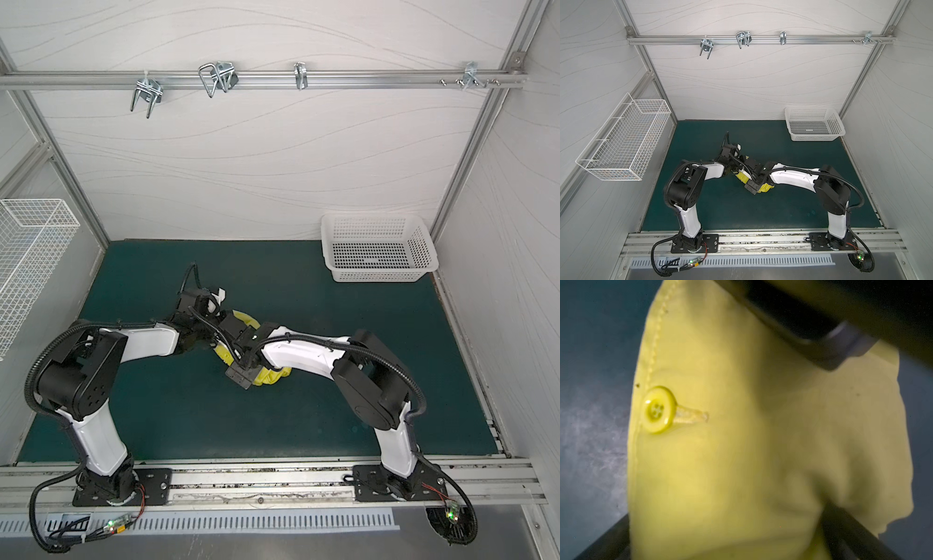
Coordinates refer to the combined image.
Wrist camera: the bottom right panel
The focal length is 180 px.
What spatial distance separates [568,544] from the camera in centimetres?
9.8

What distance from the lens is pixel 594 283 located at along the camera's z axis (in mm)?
85

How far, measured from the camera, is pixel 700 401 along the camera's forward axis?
0.081 meters

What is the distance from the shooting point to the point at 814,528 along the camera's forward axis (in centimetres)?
9.3

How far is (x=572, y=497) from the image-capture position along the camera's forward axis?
0.313 feet

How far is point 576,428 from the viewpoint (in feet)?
0.300

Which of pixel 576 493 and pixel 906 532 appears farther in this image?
pixel 906 532

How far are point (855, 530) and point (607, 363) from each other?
0.141 metres

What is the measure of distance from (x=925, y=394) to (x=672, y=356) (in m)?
0.212

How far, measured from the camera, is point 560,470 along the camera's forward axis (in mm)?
92

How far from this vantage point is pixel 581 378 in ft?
0.292

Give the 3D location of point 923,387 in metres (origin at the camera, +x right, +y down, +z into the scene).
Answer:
(0.154, -0.027, 0.168)

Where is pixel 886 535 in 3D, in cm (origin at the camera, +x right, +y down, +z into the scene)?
(12.8, 9.9, 17.8)

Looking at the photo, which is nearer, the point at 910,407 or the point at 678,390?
the point at 678,390

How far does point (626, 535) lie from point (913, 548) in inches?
10.06

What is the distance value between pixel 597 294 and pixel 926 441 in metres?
0.273

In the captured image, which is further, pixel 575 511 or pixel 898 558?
pixel 575 511

